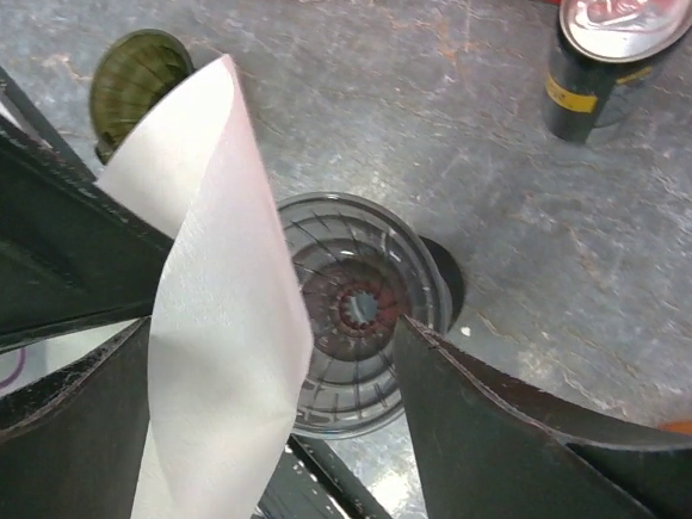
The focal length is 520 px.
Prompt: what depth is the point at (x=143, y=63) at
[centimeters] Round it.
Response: 42

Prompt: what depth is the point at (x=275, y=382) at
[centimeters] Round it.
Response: 15

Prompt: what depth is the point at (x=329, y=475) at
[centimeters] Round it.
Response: 44

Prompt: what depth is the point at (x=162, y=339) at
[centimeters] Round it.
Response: 13

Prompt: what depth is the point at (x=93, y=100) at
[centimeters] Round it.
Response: 41

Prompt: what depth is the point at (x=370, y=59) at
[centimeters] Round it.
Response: 43

